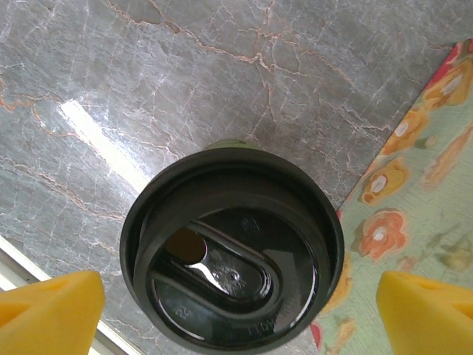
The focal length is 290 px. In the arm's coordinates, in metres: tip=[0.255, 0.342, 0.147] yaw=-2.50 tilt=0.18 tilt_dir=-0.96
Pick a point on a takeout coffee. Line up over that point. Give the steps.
Takeout coffee: at (233, 255)
Going straight down, the gripper lands at: (240, 264)
Error right in the picture ≈ -0.003 m
Error up in the picture ≈ 0.003 m
Picture right, in the arm's axes = (cos(yaw), sin(yaw)) = (cos(-2.50), sin(-2.50)) = (-0.801, -0.598)
Picture up, in the arm's axes = (-sin(yaw), cos(yaw)) = (0.598, -0.801)
Move = error right × picture right + error up × picture up = -0.003 × (-0.801, -0.598) + 0.003 × (0.598, -0.801) = (0.004, -0.001) m
Goal = tip + move = (0.255, 0.342) + (0.004, -0.001) = (0.259, 0.341) m
Length of the move = √(0.004² + (-0.001)²) = 0.004 m
Lined up already (within 0.02 m)? 0.004 < 0.02, so yes
